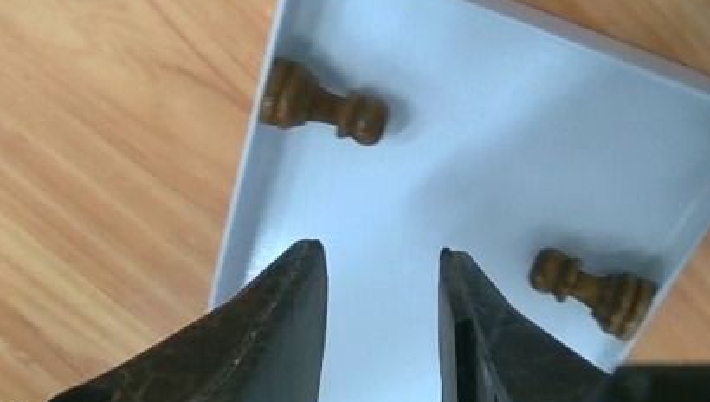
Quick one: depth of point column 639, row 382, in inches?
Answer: 1.3 in
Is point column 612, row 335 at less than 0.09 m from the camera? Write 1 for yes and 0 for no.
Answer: 0
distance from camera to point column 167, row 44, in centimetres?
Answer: 17.7 cm
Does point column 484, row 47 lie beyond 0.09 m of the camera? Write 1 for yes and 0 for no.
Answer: 1
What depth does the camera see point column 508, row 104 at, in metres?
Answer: 0.160 m
